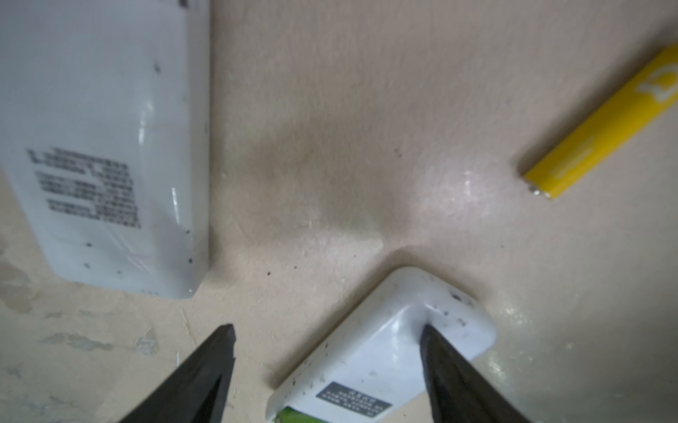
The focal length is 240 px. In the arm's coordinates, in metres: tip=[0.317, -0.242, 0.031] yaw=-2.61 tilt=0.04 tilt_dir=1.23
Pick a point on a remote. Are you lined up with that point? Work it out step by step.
Remote: at (381, 351)
Spot straight below the gripper: (324, 299)
Offset right in the picture ≈ 0.025 m
Offset up in the picture ≈ -0.009 m
Picture right, in the arm's axes = (cos(yaw), sin(yaw)) = (cos(-2.61), sin(-2.61)) = (-0.862, -0.507)
Picture up, in the arm's axes = (-sin(yaw), cos(yaw)) = (0.507, -0.862)
Move = offset right × picture right + offset up × picture up = 0.025 × (-0.862, -0.507) + (-0.009) × (0.507, -0.862) = (-0.026, -0.005) m
Goal = tip + move = (0.317, -0.242) + (-0.026, -0.005) = (0.291, -0.247) m
Distance to move = √((-0.026)² + (-0.005)²) = 0.026 m
Lined up (within 0.02 m)? 0.026 ≥ 0.02, so no
